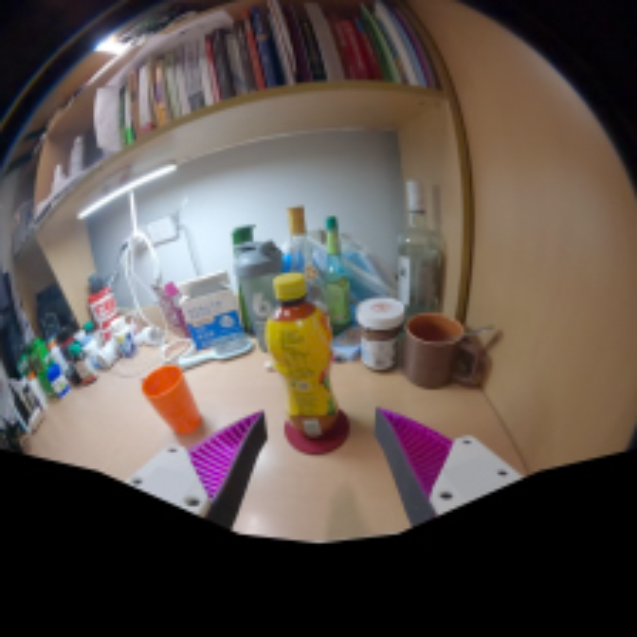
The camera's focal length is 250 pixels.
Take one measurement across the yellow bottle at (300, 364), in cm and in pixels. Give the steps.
Physical size ~ 5.6 cm
Endpoints: (275, 369), (331, 358)
Apparent size = sqrt((331 - 275)**2 + (369 - 358)**2) = 57 px
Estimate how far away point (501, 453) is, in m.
0.224
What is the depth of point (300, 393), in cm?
25.4
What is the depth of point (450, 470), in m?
0.070
